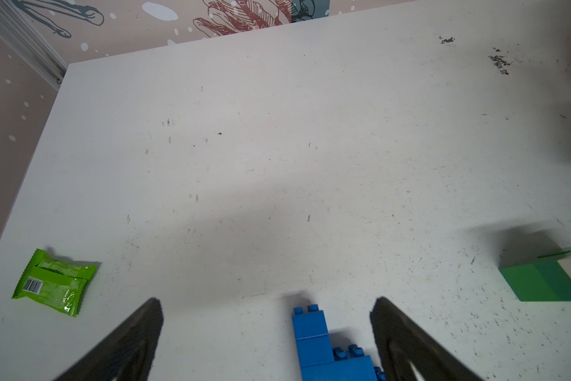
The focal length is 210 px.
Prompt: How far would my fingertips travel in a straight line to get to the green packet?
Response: around 11.9 inches

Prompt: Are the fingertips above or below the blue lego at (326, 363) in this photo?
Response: above

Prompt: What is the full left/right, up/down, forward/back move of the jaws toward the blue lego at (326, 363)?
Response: 2.2 inches right; 5.1 inches down; 1.6 inches forward

